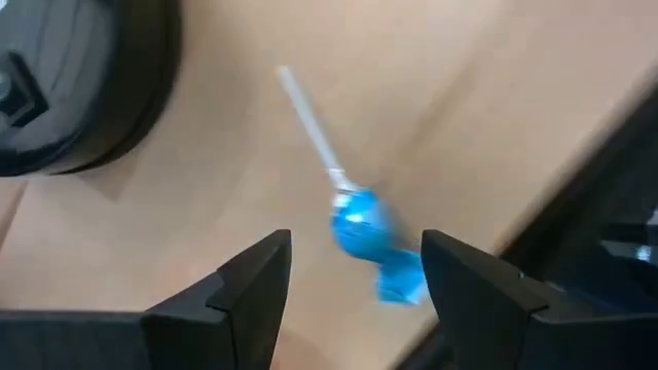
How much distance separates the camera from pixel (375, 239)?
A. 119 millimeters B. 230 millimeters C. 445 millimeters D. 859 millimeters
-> A
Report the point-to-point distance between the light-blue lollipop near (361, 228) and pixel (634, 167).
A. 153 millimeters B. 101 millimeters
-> B
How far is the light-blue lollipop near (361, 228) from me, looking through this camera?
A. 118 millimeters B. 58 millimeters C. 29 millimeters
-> A
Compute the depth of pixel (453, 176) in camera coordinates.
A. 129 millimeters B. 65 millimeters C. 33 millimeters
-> A
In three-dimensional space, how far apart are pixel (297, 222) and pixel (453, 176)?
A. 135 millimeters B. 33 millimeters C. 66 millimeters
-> C
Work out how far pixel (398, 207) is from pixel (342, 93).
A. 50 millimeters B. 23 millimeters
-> A
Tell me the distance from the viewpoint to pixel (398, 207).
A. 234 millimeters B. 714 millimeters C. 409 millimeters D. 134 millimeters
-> D
